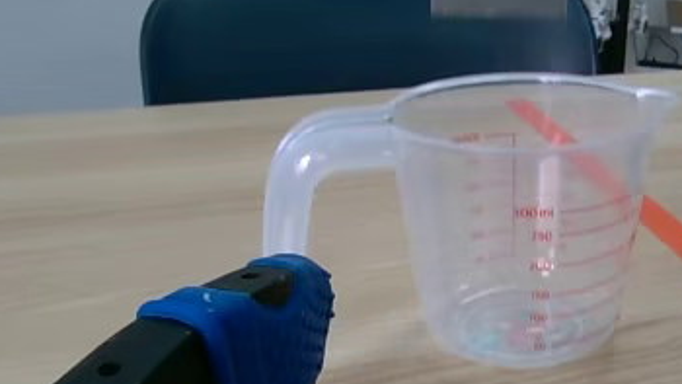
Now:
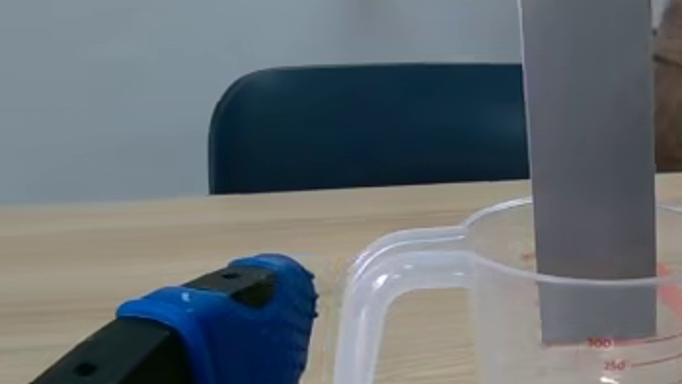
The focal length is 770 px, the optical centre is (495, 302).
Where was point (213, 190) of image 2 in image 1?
[148, 101]
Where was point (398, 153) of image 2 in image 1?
[339, 59]
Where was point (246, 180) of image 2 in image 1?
[181, 90]
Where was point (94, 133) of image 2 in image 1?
[17, 49]
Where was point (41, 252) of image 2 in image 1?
out of view
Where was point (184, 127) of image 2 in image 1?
[114, 41]
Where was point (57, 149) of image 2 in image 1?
out of view
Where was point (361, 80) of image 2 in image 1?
out of view
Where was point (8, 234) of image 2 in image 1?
out of view
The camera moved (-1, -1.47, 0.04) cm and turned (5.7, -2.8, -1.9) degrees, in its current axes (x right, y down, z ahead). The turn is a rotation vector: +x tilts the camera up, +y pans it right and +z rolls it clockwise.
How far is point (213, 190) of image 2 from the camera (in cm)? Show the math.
Match in image 1: (148, 101)
Lens distortion: small
With the camera's turn undone = (148, 101) rotated by (-5.7, 2.8, 1.9) degrees = (204, 174)
Disparity in y = 174 - 190 = -16 px
Pixels from centre = 174 - 302 = -128 px
Depth = (focal length · move down - pixels from centre · move ahead) / disparity = (770 · (-1.47) - (-128) · 0.04) / (-16) = (-1131.9 - (-5.12)) / (-16) = -1126.78 / (-16) = 70.4 cm
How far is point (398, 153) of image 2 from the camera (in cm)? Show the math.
Match in image 1: (339, 59)
Lens distortion: small
With the camera's turn undone = (339, 59) rotated by (-5.7, 2.8, 1.9) degrees = (388, 138)
Disparity in y = 138 - 153 = -15 px
Pixels from centre = 138 - 302 = -164 px
Depth = (focal length · move down - pixels from centre · move ahead) / disparity = (770 · (-1.47) - (-164) · 0.04) / (-15) = (-1131.9 - (-6.56)) / (-15) = -1125.34 / (-15) = 75.0 cm
